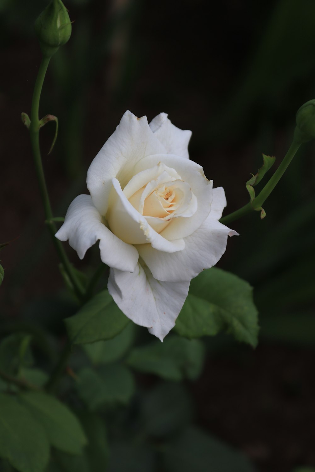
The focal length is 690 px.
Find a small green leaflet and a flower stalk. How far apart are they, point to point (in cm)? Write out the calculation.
Small green leaflet: at (218, 307), depth: about 36.1 cm
Flower stalk: at (42, 177), depth: about 31.9 cm
Gap in the image plane: about 10.6 cm
Depth gap = 36.1 - 31.9 = 4.2 cm
Straight-line distance = sqrt(gap in the image plane^2 + depth gap^2) = sqrt(10.6^2 + 4.2^2) = 11.4 cm
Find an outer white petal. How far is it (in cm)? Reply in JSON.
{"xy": [120, 157], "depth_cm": 30.5}
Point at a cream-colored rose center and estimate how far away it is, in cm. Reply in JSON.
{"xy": [150, 204], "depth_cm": 30.4}
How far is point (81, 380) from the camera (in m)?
0.465
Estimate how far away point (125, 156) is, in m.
0.307
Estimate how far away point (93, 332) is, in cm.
33.0
